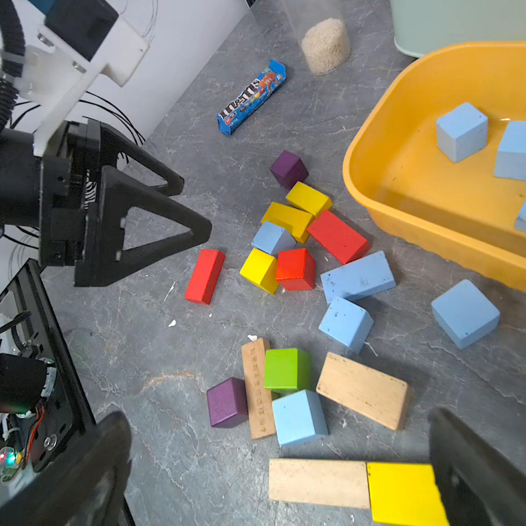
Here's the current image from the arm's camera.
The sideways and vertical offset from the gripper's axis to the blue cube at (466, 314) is 13 centimetres right and 4 centimetres down.
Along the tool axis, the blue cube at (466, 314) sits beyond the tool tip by 10 centimetres.
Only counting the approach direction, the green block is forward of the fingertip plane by 12 centimetres.
